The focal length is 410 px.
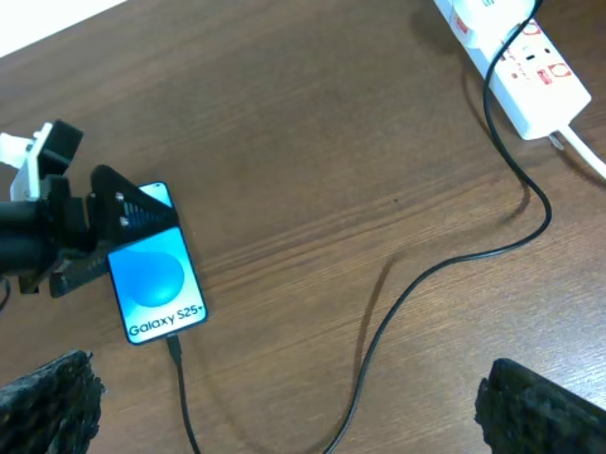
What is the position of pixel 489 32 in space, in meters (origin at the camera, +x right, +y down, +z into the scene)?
(0.181, -0.190, 0.399)

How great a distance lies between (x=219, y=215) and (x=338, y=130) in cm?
15.5

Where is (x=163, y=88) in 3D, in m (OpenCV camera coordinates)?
(-0.169, -0.168, 0.490)

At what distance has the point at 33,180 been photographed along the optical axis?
0.32 m

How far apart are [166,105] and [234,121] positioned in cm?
9.2

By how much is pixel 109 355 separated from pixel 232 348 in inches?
4.97

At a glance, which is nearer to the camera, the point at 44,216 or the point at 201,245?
the point at 44,216

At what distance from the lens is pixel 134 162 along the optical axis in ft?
1.52

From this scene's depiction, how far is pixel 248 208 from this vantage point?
0.42m

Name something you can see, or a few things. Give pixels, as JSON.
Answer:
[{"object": "black charger cable", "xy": [451, 260]}]

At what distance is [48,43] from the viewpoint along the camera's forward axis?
0.54m

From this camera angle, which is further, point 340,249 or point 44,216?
point 340,249

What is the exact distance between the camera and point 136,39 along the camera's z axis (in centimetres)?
52.2

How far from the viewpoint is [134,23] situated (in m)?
0.53

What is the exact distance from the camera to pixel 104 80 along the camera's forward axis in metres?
0.51

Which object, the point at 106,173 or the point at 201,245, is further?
the point at 201,245

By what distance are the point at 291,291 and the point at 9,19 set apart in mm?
502

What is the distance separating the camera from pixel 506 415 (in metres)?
0.09
